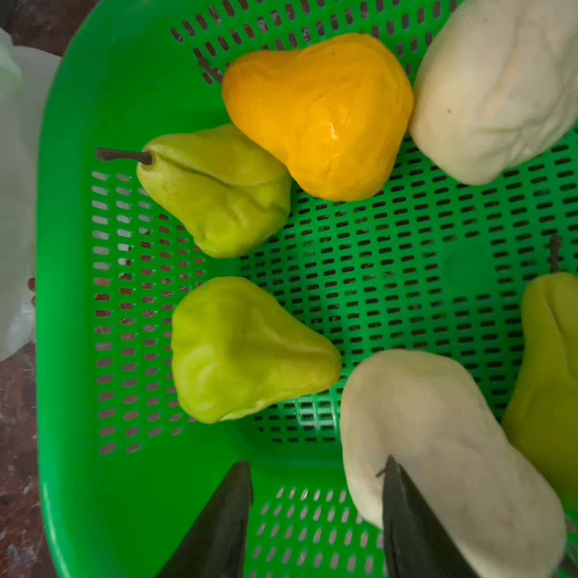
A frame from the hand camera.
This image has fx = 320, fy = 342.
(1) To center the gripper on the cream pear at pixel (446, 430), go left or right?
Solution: right
